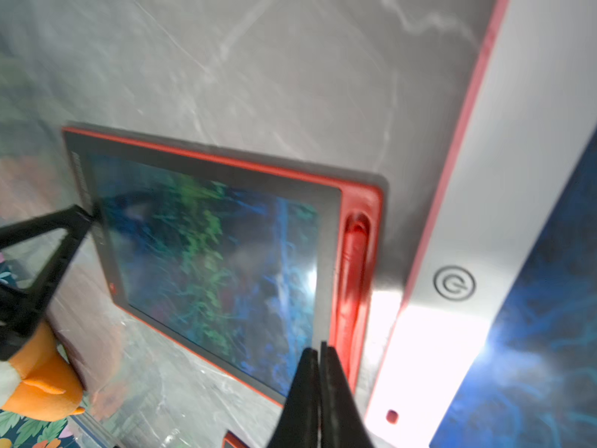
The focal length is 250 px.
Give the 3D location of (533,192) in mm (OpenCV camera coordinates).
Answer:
(67, -8, 69)

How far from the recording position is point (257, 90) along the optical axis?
0.099 metres

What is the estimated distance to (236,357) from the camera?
0.164 meters

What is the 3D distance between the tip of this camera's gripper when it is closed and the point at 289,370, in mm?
57

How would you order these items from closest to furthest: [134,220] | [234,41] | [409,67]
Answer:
1. [409,67]
2. [234,41]
3. [134,220]

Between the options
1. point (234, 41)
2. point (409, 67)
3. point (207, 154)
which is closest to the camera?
point (409, 67)

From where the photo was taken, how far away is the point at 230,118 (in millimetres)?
109

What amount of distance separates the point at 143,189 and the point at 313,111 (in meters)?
0.116

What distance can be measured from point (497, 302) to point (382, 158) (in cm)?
5.9

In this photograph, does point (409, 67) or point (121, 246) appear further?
point (121, 246)

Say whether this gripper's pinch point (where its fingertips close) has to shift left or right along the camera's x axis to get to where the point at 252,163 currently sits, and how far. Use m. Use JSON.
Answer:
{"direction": "left", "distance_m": 0.023}

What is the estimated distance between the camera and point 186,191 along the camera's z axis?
0.135m

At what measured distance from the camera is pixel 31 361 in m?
0.335

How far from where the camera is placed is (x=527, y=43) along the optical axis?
0.061 m

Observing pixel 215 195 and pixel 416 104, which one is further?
pixel 215 195

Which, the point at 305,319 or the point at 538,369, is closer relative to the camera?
the point at 538,369

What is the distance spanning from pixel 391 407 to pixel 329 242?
81 millimetres

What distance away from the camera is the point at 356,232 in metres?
0.096

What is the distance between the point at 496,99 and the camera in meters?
0.067

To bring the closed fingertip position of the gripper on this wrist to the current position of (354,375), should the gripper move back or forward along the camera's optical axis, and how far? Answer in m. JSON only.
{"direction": "forward", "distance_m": 0.026}

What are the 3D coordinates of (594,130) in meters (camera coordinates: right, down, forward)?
(0.073, -0.022, 0.060)

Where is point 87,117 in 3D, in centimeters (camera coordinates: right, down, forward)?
(-13.0, -6.1, 15.6)

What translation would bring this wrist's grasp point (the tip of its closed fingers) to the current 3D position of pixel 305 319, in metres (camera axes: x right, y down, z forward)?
(0.001, -0.006, 0.030)

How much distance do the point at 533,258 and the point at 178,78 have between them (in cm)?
15.0

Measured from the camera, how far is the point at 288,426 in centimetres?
6.2

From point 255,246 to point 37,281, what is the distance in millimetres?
156

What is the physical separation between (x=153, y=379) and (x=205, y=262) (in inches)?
6.95
